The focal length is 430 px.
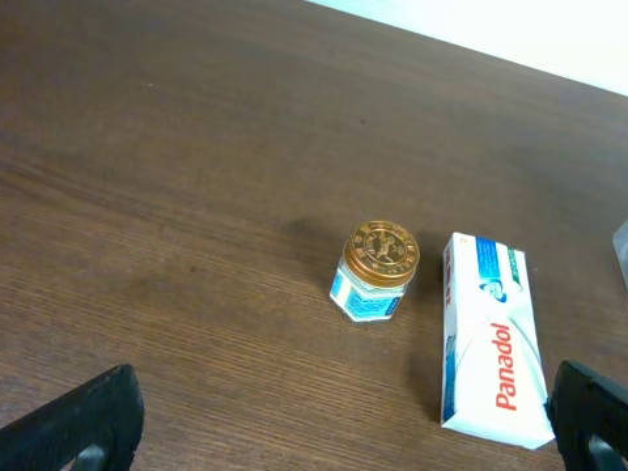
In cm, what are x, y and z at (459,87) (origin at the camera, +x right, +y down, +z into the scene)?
(16.5, -16.8, 46.7)

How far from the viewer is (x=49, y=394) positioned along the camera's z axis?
0.674ft

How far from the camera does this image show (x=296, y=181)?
32.5 centimetres

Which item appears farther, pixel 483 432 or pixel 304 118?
pixel 304 118

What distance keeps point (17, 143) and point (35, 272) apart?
11.7 cm

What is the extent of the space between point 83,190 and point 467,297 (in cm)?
25.3

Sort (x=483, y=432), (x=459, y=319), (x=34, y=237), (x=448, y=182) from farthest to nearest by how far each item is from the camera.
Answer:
(x=448, y=182) → (x=34, y=237) → (x=459, y=319) → (x=483, y=432)

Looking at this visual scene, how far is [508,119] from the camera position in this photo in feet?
1.435

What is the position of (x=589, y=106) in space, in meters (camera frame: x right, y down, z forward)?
(0.339, -0.159, 0.492)

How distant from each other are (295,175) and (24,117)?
20.1 centimetres

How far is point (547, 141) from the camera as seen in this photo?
0.421 meters

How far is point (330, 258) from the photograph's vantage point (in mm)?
281

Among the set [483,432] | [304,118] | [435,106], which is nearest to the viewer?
[483,432]

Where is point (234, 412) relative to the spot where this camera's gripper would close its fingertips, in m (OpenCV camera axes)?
(-0.046, 0.052, 0.115)

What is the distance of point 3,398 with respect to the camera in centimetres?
20.2

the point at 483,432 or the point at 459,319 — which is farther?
the point at 459,319

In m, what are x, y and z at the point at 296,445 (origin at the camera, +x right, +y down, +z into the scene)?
(-0.008, 0.100, 0.203)

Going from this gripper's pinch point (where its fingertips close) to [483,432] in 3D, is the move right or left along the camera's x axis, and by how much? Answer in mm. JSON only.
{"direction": "right", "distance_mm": 78}

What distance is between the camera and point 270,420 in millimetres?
209

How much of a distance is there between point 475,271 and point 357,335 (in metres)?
0.082

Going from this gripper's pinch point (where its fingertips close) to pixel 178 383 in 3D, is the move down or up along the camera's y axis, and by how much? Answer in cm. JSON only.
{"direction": "down", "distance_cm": 4.0}

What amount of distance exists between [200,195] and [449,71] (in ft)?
1.137

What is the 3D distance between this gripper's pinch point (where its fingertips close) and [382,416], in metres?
0.139

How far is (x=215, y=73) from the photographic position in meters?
0.405

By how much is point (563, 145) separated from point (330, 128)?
0.815 feet

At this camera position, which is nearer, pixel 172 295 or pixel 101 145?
pixel 172 295

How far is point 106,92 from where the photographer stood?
1.187 ft
